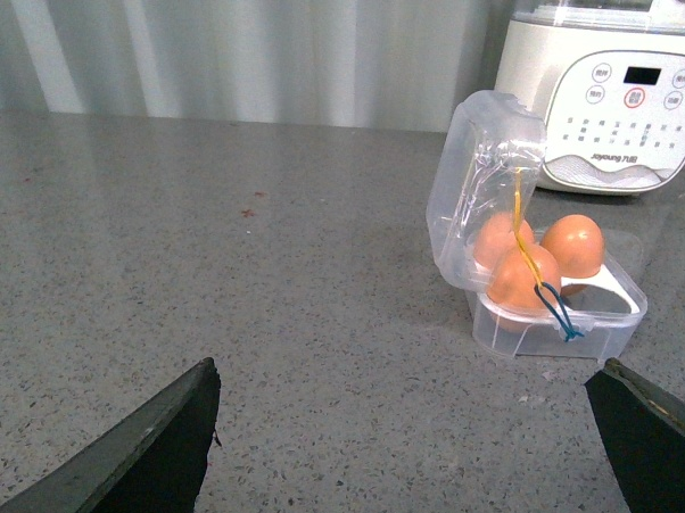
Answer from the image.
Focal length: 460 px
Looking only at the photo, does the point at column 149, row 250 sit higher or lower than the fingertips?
higher
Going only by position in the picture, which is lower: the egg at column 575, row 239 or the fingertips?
the fingertips
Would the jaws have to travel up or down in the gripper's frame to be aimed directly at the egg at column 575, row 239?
down
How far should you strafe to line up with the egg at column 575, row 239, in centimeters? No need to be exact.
right by 13
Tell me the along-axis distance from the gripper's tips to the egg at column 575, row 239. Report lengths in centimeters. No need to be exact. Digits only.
19
